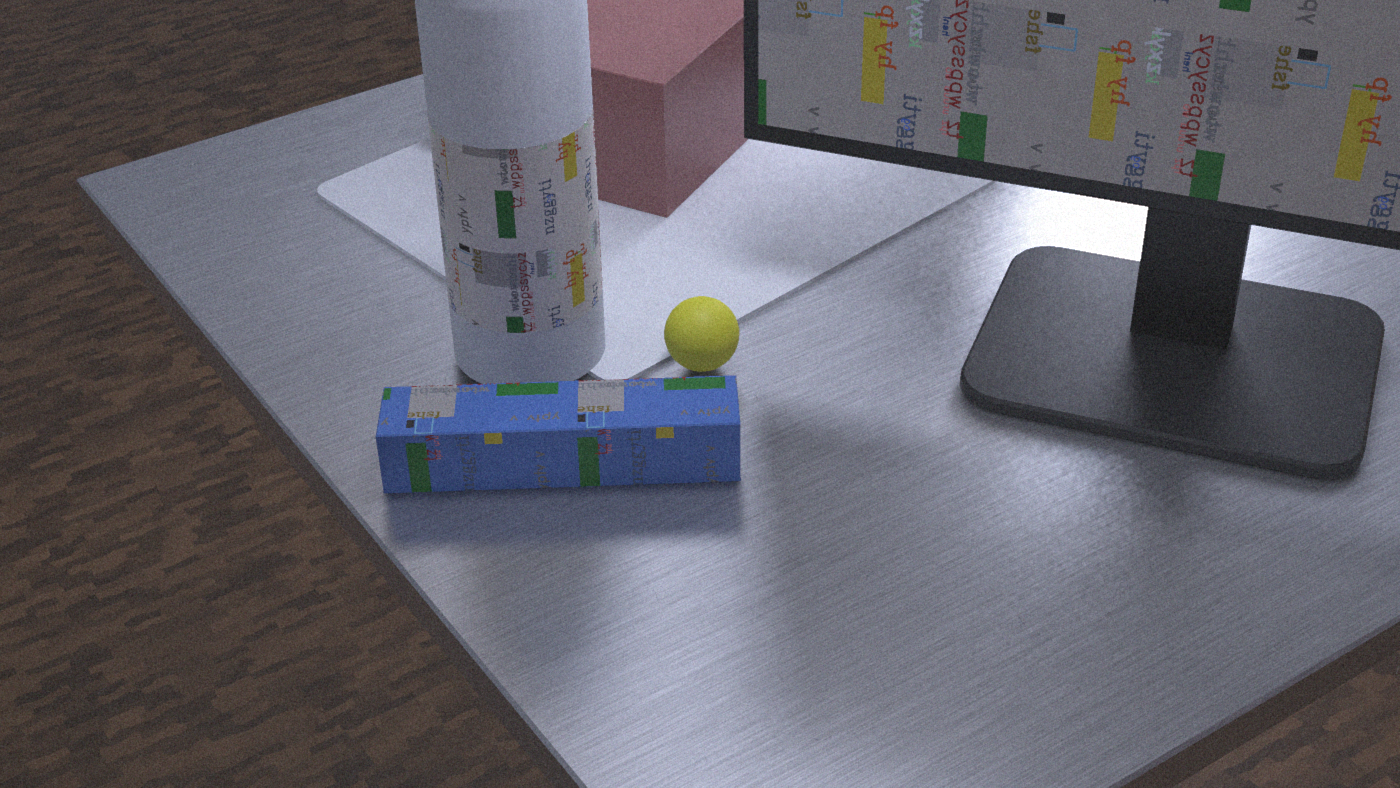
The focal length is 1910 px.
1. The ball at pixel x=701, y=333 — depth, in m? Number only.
1.060
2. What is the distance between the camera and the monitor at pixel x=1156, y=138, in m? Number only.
1.016
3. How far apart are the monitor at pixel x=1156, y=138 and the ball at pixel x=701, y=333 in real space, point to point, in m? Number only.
0.267
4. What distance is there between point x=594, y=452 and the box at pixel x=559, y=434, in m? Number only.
0.022
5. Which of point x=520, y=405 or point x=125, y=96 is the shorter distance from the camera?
point x=520, y=405
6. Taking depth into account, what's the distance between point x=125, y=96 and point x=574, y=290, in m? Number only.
2.162
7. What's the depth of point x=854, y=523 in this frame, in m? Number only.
0.985
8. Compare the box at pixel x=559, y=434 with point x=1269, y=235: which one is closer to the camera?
box at pixel x=559, y=434
